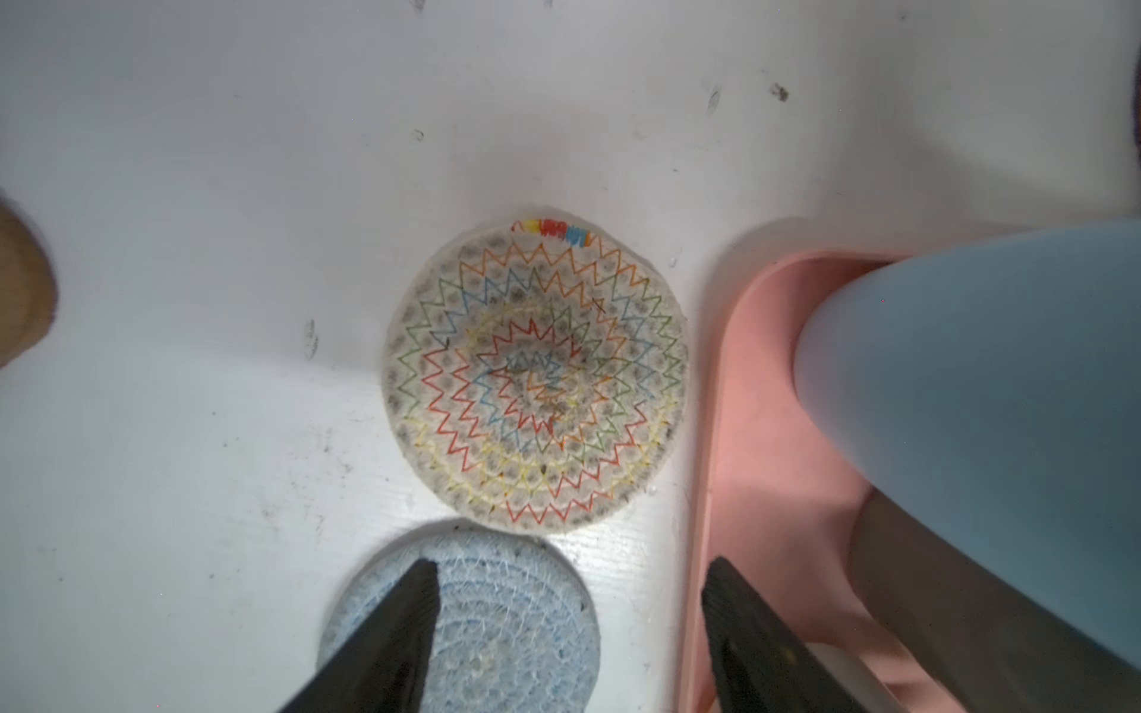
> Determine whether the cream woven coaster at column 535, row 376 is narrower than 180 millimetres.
yes
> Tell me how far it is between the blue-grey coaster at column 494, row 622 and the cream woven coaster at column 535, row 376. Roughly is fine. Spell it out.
ninety-four millimetres
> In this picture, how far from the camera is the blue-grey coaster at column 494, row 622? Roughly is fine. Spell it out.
one hundred fifty-seven millimetres
